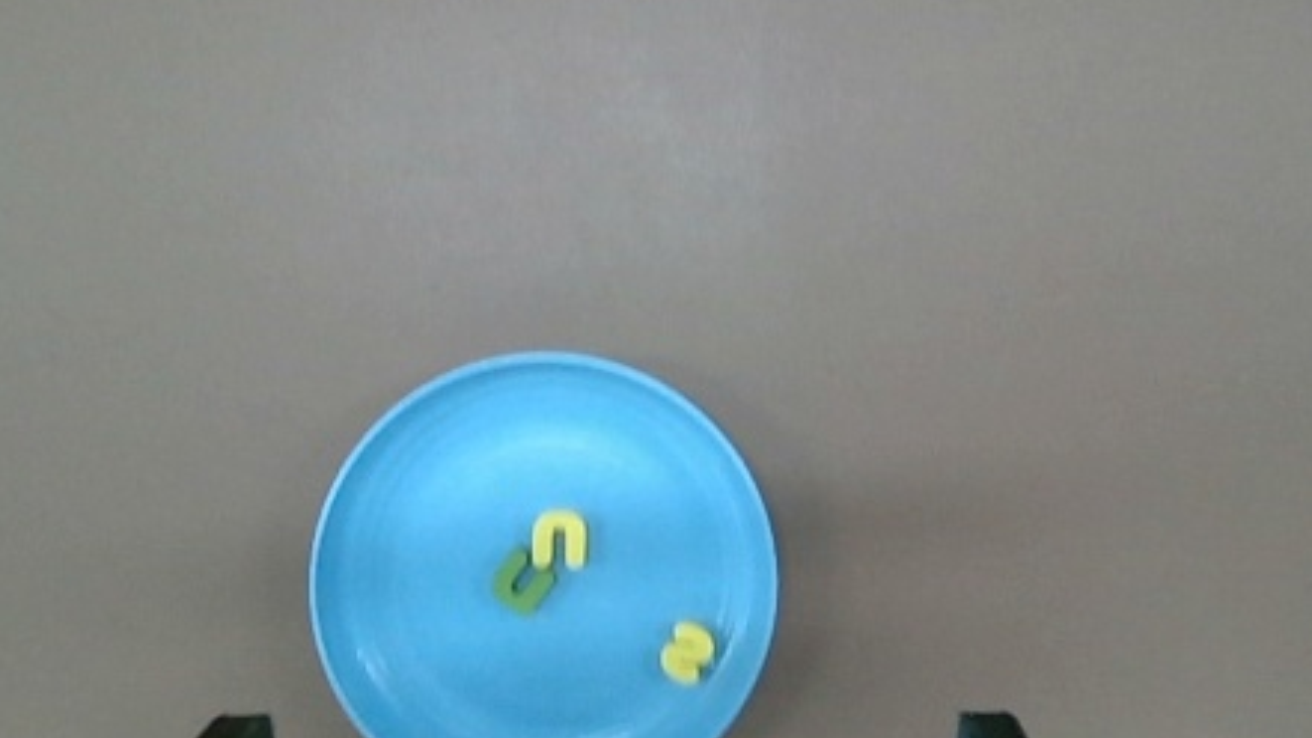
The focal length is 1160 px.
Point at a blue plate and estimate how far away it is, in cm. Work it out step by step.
Pixel: (548, 712)
Endpoints: (310, 586), (775, 586)
Size in the image = 775 - 310 = 465 px
True size ≈ 19.9 cm
Distance = focal length · true size / size in the image = 1160 · 19.9 / 465 = 49.6 cm
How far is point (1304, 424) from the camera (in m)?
0.53
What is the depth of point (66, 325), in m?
0.50
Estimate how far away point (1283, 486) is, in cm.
53.0
